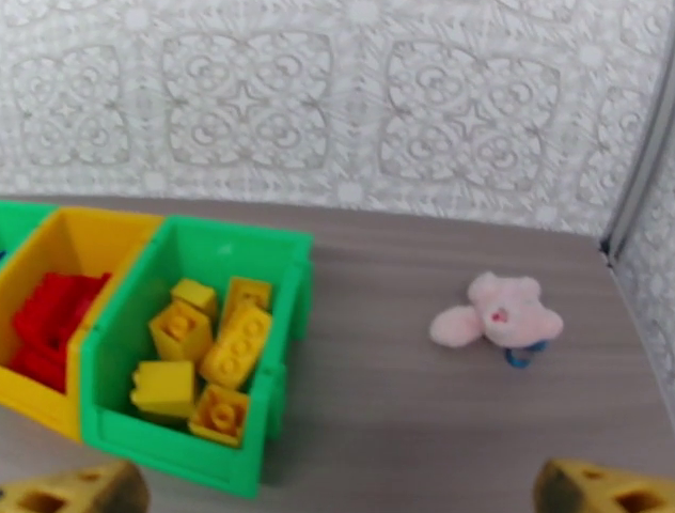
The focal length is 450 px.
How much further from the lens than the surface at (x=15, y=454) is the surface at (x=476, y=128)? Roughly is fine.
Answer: 217 mm.
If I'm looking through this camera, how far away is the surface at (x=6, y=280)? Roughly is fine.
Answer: 275 mm.
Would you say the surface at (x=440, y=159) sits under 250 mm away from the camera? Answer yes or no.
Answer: No.
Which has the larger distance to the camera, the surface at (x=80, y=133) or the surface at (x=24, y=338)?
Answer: The surface at (x=80, y=133).
